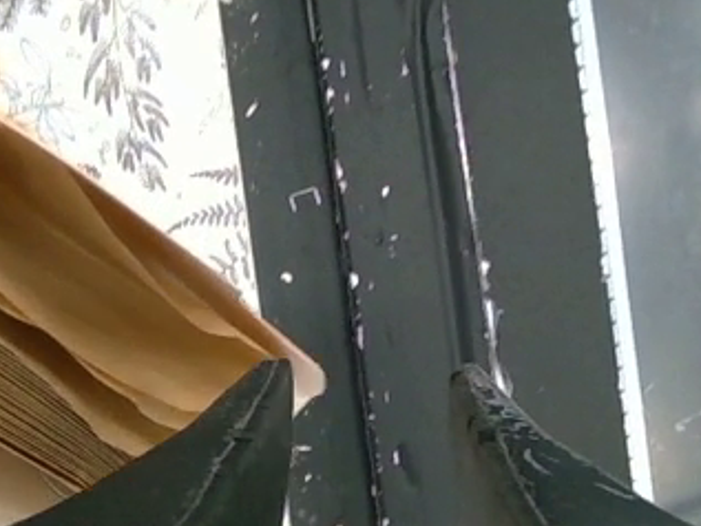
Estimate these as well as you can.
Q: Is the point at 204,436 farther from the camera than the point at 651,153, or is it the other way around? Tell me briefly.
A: The point at 651,153 lies farther out.
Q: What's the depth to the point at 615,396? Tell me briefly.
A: Estimated at 40.1 cm.
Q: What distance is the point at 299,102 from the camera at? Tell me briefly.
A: The point at 299,102 sits about 40.3 cm away.
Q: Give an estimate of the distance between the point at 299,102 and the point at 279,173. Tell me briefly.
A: Roughly 3.4 cm.
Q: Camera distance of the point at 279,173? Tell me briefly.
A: Roughly 40.2 cm from the viewpoint.
